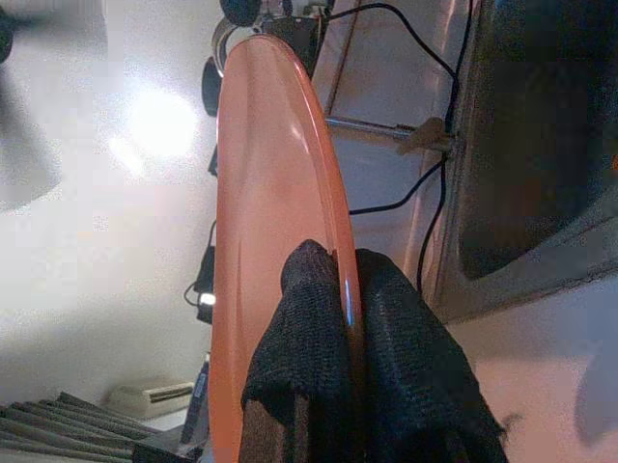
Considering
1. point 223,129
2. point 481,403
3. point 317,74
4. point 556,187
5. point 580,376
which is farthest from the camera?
point 317,74

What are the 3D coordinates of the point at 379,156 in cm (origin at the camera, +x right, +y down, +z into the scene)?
(10.9, -12.2, 61.9)

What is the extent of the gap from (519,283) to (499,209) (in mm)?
265

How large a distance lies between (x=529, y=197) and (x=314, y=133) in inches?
17.92

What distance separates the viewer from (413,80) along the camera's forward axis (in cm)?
65.8

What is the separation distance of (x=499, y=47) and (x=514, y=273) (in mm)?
428

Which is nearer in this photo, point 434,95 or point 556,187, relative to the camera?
point 556,187

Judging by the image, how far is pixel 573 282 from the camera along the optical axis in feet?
0.57

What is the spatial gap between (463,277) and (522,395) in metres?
0.20

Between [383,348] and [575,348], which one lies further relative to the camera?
[575,348]

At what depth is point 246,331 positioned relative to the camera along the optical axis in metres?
0.23

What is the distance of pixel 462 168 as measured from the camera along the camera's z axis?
507 millimetres

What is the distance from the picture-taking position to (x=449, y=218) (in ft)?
1.66

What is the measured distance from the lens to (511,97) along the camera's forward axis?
517 millimetres

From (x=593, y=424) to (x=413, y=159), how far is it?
0.51m

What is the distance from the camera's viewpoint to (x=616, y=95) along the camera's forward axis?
0.48 metres

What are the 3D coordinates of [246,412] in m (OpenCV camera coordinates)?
(-0.010, 0.028, 0.061)

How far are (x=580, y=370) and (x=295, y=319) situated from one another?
0.478 feet

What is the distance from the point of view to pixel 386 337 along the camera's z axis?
2.55 inches

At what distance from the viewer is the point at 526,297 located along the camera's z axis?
0.722 feet

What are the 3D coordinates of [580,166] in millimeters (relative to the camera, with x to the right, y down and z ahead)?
(328, -81, 468)

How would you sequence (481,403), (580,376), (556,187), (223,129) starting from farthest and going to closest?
(556,187) > (223,129) > (580,376) > (481,403)

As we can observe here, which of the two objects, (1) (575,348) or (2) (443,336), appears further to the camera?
(1) (575,348)
